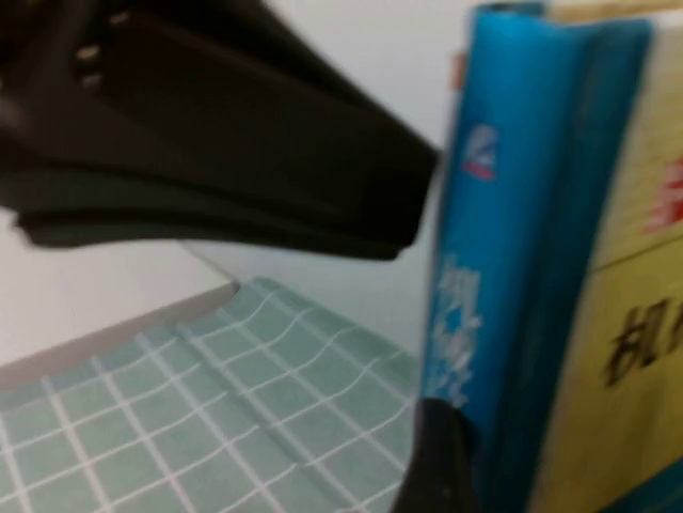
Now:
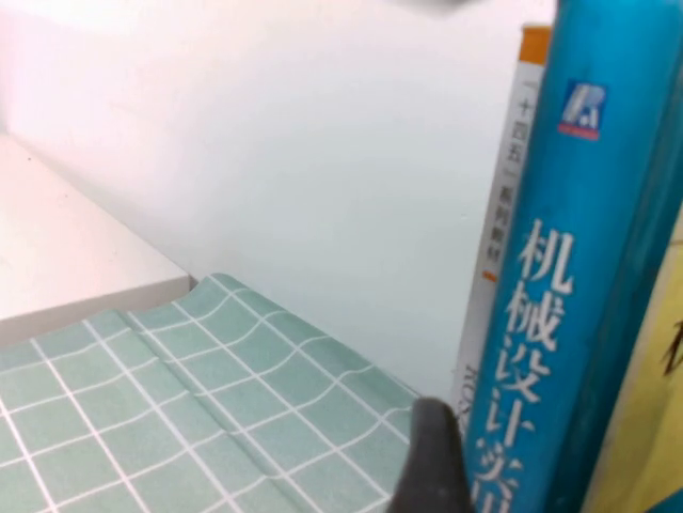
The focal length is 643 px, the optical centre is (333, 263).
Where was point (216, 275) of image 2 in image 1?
[257, 279]
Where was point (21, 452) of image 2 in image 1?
[79, 460]
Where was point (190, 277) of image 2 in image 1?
[235, 283]
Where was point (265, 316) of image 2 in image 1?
[299, 314]
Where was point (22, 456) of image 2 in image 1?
[80, 464]
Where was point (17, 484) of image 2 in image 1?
[76, 489]
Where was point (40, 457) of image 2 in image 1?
[95, 464]
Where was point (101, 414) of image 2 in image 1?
[149, 420]
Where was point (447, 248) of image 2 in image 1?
hidden
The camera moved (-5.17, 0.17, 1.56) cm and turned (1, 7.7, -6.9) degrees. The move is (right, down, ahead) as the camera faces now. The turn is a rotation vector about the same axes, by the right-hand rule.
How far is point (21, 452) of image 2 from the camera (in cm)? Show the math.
Match in image 1: (79, 460)
Lens distortion: small
Corrected for the turn = (79, 460) rotated by (-1, -7.7, 6.9) degrees = (-54, 447)
Parallax in x = -54 - 21 = -75 px
Pixels from centre = -54 - 333 = -387 px
Depth = (focal length * move right - pixels from centre * move ahead) / parallax = (643 * (-5.17) - (-387) * 1.56) / (-75) = (-3324.31 - (-603.72)) / (-75) = -2720.59 / (-75) = 36.3 cm
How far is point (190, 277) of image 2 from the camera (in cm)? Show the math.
Match in image 1: (235, 283)
Lens distortion: small
Corrected for the turn = (235, 283) rotated by (-1, -7.7, 6.9) degrees = (142, 277)
Parallax in x = 142 - 190 = -48 px
Pixels from centre = 142 - 333 = -191 px
Depth = (focal length * move right - pixels from centre * move ahead) / parallax = (643 * (-5.17) - (-191) * 1.56) / (-48) = (-3324.31 - (-297.96)) / (-48) = -3026.35 / (-48) = 63.0 cm
